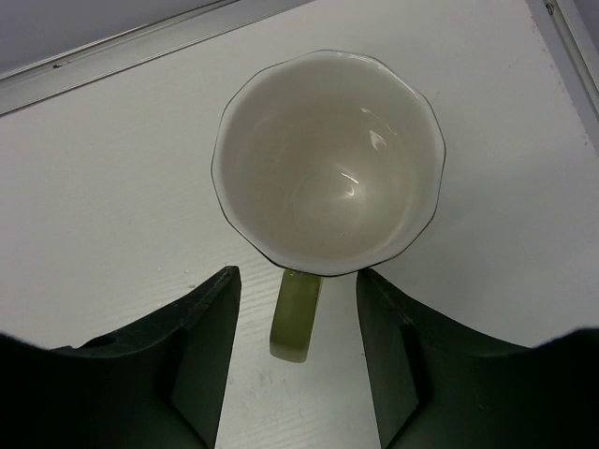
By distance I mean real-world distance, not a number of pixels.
Input: For the log: distance between the spot at (143, 121) and the spot at (307, 179)?
Output: roughly 0.163 m
Input: Estimate the real-world distance between the spot at (478, 60) and the white cup at (328, 159).
Output: approx 0.162 m
Input: Report the depth value at the white cup at (328, 159).
Output: It's roughly 0.161 m from the lens.
Input: Please compare the spot at (575, 249) and the spot at (143, 121) and say which is nearer to the camera.
Output: The spot at (575, 249) is nearer the lens.
Input: distance camera the spot at (476, 128)
Output: That's 0.241 m.
Input: Distance of the spot at (307, 179) from the lens?
Output: Estimated at 0.161 m.
Input: If you measured straight from the spot at (182, 256) to the spot at (575, 249) with a ruler, what would you get?
Output: Somewhere around 0.250 m.
Input: How far from the camera would you say the spot at (478, 60) is?
Output: Maybe 0.247 m.
